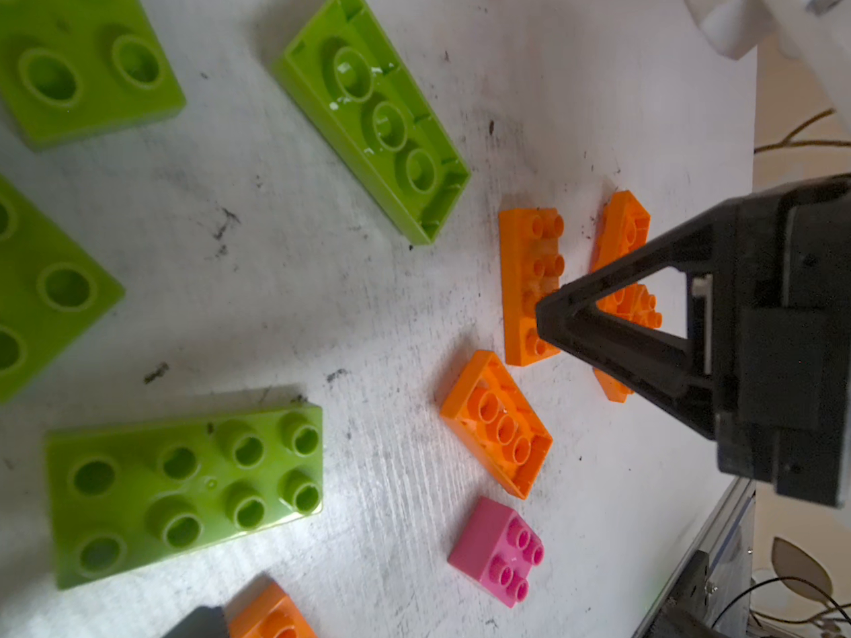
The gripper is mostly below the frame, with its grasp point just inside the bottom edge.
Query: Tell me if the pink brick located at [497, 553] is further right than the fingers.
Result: yes
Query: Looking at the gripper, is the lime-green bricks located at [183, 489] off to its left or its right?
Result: left
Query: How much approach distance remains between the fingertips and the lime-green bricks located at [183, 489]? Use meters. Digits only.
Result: 0.024
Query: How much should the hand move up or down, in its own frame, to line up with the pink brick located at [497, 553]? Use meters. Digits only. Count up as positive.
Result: -0.057
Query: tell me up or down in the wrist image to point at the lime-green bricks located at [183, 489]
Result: up
